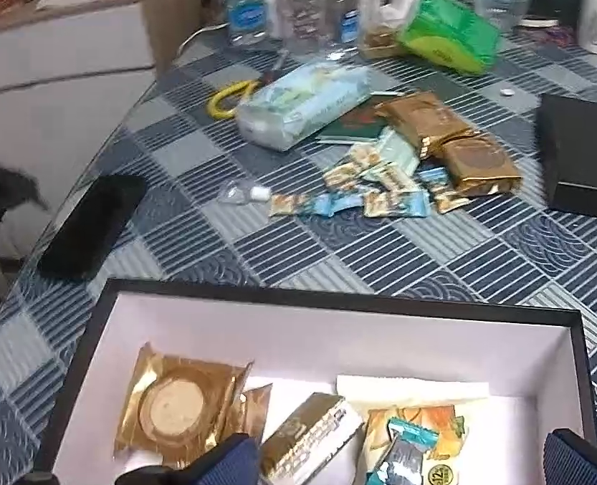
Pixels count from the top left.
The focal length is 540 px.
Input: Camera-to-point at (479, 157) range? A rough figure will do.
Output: about 54 centimetres
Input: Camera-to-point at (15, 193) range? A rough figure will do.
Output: about 64 centimetres
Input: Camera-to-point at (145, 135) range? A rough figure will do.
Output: about 69 centimetres
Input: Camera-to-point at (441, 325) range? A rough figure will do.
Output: about 32 centimetres
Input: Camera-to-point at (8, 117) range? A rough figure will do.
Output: about 110 centimetres
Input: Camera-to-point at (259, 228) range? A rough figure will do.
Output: about 54 centimetres
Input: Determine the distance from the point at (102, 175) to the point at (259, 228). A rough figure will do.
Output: about 23 centimetres
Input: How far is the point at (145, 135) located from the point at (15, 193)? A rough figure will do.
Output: about 19 centimetres
